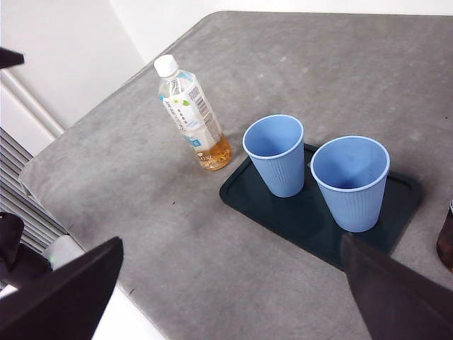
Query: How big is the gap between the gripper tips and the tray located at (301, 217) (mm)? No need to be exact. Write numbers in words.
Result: Three hundred forty-eight millimetres.
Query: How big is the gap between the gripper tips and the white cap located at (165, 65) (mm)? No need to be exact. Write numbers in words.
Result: Three hundred eighty-three millimetres.
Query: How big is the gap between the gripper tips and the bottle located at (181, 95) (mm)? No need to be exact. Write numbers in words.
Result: Three hundred seventy-nine millimetres.
